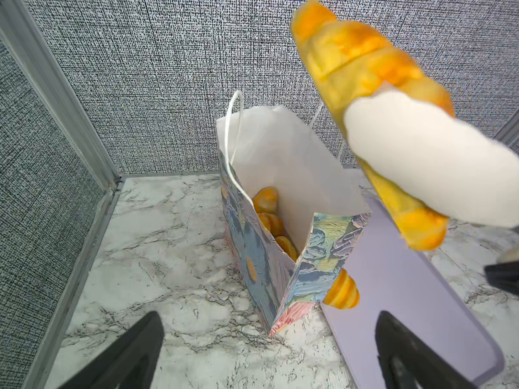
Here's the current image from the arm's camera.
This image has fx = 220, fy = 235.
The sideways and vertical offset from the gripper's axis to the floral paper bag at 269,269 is 0.6 cm right and 8.5 cm down.
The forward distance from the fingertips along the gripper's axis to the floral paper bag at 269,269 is 12.2 cm.
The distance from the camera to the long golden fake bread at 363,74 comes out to 10.2 cm.
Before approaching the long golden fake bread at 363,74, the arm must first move 4.7 cm right and 9.1 cm up.
